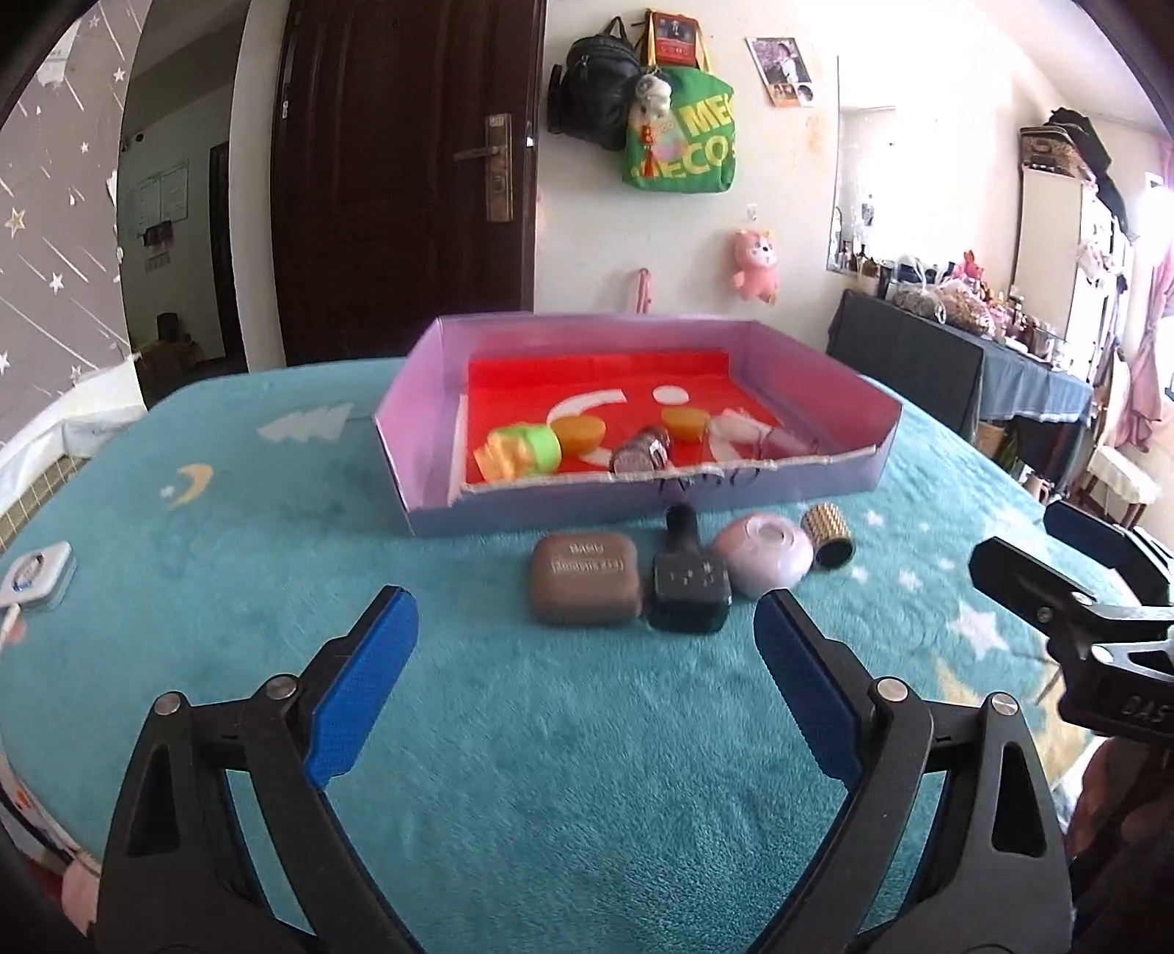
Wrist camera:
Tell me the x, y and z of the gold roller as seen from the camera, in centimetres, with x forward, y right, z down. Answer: 20.0, 12.4, 3.4
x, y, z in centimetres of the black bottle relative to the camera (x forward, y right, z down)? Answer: 18.0, 4.4, 4.7
